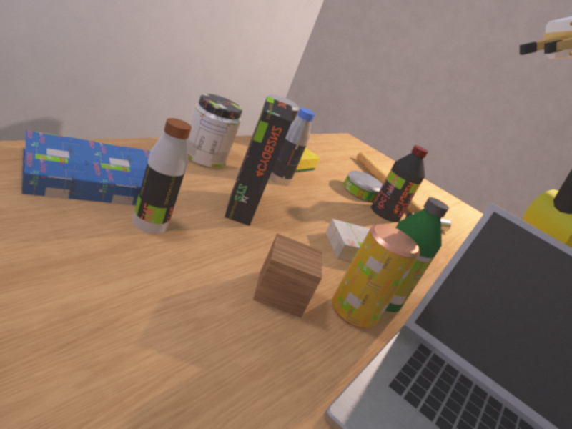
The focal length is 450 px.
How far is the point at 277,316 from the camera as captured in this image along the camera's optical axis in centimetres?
53.5

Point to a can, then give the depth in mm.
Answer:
[362, 185], 955 mm

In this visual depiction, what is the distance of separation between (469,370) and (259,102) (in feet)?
3.65

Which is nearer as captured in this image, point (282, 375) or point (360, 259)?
point (282, 375)

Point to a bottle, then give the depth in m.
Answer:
(292, 148), 0.839 m

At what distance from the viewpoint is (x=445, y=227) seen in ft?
3.21

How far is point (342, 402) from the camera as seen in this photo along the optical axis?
44.2cm

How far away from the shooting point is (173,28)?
107.4 centimetres

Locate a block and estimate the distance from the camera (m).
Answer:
[289, 276], 0.525 m

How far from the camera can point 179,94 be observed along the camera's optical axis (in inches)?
47.26

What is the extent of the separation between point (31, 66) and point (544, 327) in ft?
3.19

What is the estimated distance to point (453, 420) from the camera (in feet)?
1.57

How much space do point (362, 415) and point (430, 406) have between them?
94mm

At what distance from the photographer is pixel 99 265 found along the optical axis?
494 millimetres

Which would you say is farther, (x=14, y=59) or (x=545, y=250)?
(x=14, y=59)

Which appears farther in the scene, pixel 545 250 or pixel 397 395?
pixel 545 250

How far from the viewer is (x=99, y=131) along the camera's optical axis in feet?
3.55

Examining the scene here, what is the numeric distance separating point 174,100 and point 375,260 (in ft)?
2.81

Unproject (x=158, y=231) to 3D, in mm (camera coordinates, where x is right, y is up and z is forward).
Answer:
(-165, -22, 585)

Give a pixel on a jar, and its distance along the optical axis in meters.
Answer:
(213, 131), 0.776 meters

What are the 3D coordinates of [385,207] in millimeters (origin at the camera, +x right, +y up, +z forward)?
(202, 14, 918)
